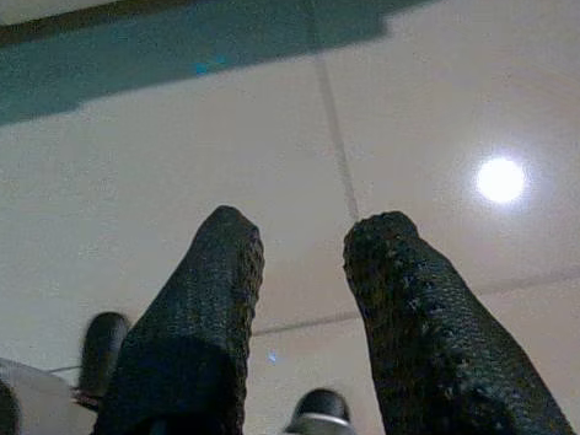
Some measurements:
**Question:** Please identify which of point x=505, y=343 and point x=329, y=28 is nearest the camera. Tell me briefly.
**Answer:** Looks like point x=505, y=343.

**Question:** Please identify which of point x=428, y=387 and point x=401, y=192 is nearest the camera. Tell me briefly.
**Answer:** Looks like point x=428, y=387.

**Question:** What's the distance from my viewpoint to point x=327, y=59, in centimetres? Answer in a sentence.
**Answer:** I'd estimate 72.9 cm.

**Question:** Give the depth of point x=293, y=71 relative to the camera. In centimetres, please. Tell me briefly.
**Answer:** Roughly 72.8 cm from the viewpoint.

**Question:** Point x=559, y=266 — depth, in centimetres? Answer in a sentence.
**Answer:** It's roughly 68.5 cm from the lens.

